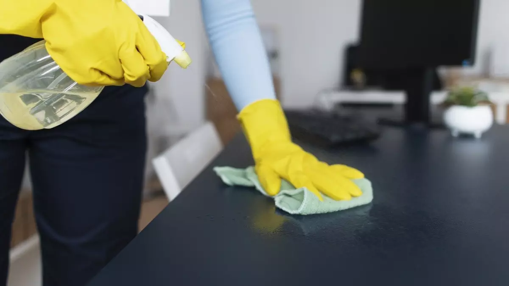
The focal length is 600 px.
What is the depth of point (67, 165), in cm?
123.3
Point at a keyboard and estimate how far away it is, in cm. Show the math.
Position in the image: (330, 128)
Edge pixels: (288, 123), (379, 133)
Apparent size = √((379 - 288)² + (133 - 123)²) = 92 px
Real size ≈ 24.6 cm
Distance = focal length · real size / apparent size = 600 · 24.6 / 92 = 160.4 cm
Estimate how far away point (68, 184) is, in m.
1.24
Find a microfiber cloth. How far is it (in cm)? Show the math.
Position in the image: (296, 195)
Edge pixels: (213, 169), (368, 203)
Apparent size = √((368 - 213)² + (203 - 169)²) = 159 px
Real size ≈ 27.2 cm
Distance = focal length · real size / apparent size = 600 · 27.2 / 159 = 102.6 cm
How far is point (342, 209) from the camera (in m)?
1.02
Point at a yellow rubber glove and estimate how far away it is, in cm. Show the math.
Position in the image: (291, 156)
Edge pixels: (238, 115), (349, 199)
Apparent size = √((349 - 238)² + (199 - 115)²) = 139 px
Real size ≈ 26.2 cm
Distance = focal length · real size / apparent size = 600 · 26.2 / 139 = 113.1 cm
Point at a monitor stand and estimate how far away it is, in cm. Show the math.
Position in the image: (416, 101)
Edge pixels: (409, 126), (426, 67)
Apparent size = √((426 - 409)² + (126 - 67)²) = 61 px
Real size ≈ 19.7 cm
Distance = focal length · real size / apparent size = 600 · 19.7 / 61 = 193.8 cm
